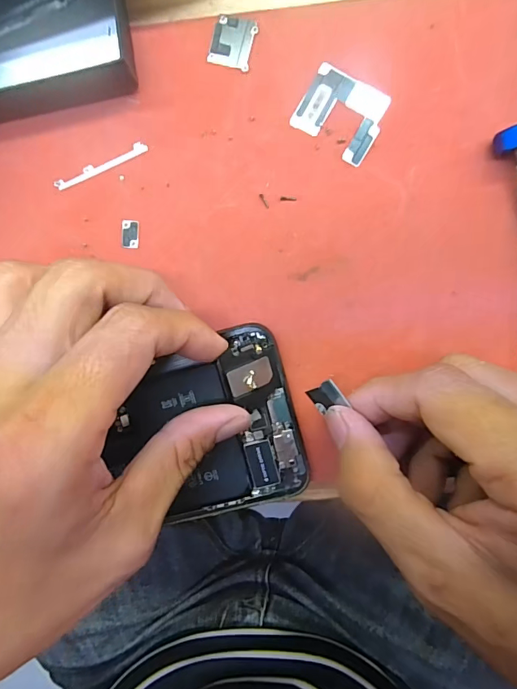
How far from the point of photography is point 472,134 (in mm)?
162

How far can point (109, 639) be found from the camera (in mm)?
339

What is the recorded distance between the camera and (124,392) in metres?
0.116

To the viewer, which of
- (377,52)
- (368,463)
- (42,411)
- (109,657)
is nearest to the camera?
(42,411)

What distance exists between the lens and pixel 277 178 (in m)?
0.170

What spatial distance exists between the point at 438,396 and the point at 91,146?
16.8 cm

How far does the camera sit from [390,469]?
0.446 feet

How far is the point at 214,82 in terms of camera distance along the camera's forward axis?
0.549ft

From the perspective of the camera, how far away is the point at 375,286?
172 mm

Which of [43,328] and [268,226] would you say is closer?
[43,328]

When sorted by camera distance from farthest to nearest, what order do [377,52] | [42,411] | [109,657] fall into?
[109,657] → [377,52] → [42,411]

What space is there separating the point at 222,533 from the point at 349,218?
35.9cm

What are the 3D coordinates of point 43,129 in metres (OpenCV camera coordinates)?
(-0.092, -0.092, 0.175)

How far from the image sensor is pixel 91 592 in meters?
0.122

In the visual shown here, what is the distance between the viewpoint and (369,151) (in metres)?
0.166

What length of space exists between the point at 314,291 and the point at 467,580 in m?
0.112

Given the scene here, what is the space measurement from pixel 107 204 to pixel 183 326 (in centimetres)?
7.9

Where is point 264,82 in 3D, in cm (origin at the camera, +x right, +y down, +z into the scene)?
(0.2, -10.6, 16.6)

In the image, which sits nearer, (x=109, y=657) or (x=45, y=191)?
(x=45, y=191)

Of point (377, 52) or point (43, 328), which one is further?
point (377, 52)

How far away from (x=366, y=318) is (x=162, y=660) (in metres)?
0.306

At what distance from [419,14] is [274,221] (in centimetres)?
9.4

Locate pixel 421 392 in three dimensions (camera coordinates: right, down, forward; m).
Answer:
(0.050, 0.015, 0.126)
